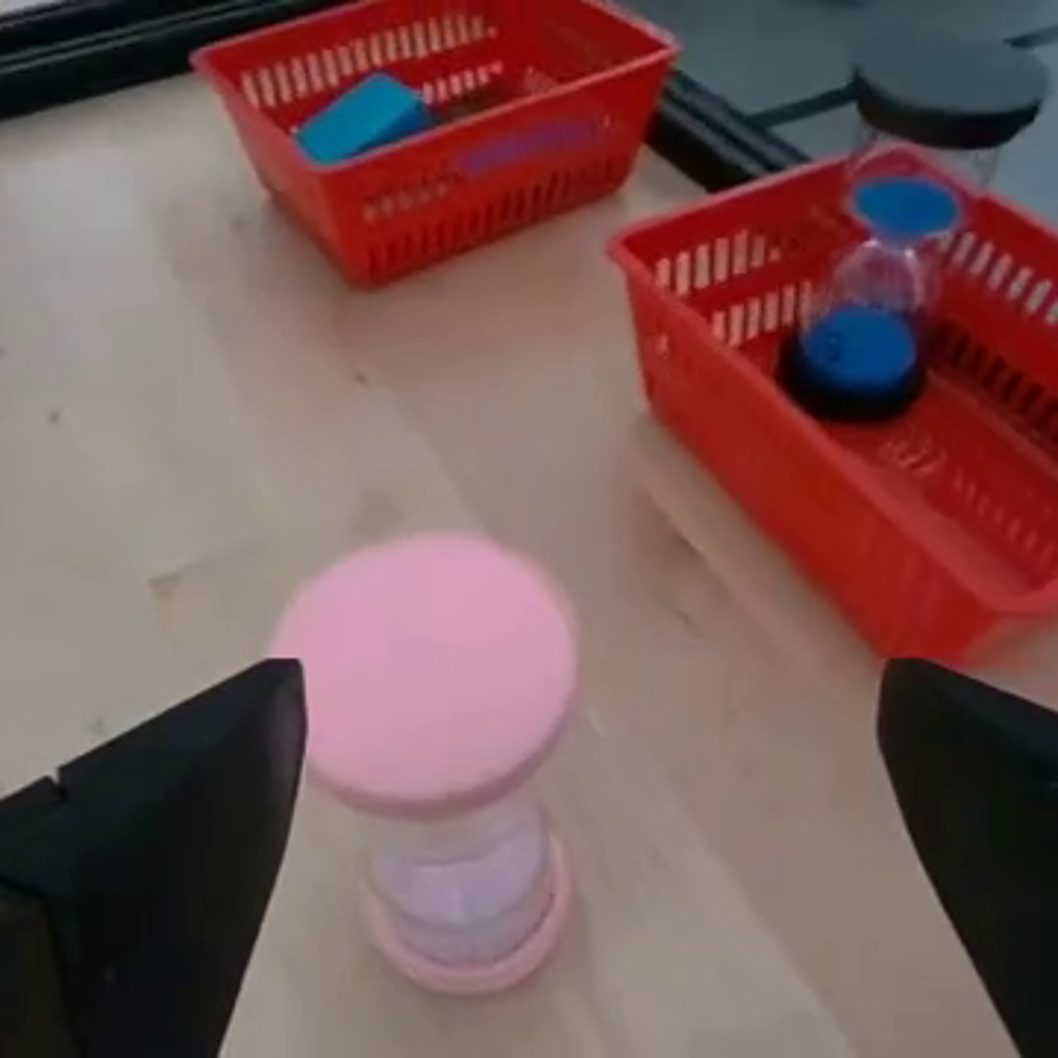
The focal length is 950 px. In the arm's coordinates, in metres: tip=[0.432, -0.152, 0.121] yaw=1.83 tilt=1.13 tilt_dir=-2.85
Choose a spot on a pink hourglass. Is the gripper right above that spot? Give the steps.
Pink hourglass: at (430, 747)
Spot straight below the gripper: (591, 1020)
Offset right in the image ≈ -0.020 m
Offset up in the image ≈ 0.005 m
Image right, in the arm's axes = (cos(yaw), sin(yaw)) = (cos(1.83), sin(1.83)) = (-0.256, 0.967)
Image up, in the arm's axes = (-sin(yaw), cos(yaw)) = (-0.967, -0.256)
Move = offset right * image right + offset up * image up = -0.020 * (-0.256, 0.967) + 0.005 * (-0.967, -0.256) = (0.000, -0.021) m
Goal = tip + move = (0.432, -0.152) + (0.000, -0.021) = (0.432, -0.173) m
Distance to move = sqrt(0.000^2 + (-0.021)^2) = 0.021 m
Lined up (within 0.02 m)? 0.021 >= 0.02, so no
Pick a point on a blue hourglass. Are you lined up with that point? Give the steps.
Blue hourglass: at (865, 271)
Spot straight below the gripper: (591, 1020)
Offset right in the image ≈ 0.090 m
Offset up in the image ≈ 0.184 m
Image right, in the arm's axes = (cos(yaw), sin(yaw)) = (cos(1.83), sin(1.83)) = (-0.256, 0.967)
Image up, in the arm's axes = (-sin(yaw), cos(yaw)) = (-0.967, -0.256)
Move = offset right * image right + offset up * image up = 0.090 * (-0.256, 0.967) + 0.184 * (-0.967, -0.256) = (-0.201, 0.040) m
Goal = tip + move = (0.432, -0.152) + (-0.201, 0.040) = (0.231, -0.112) m
Distance to move = sqrt((-0.201)^2 + 0.040^2) = 0.205 m
Lined up (within 0.02 m)? 0.205 >= 0.02, so no
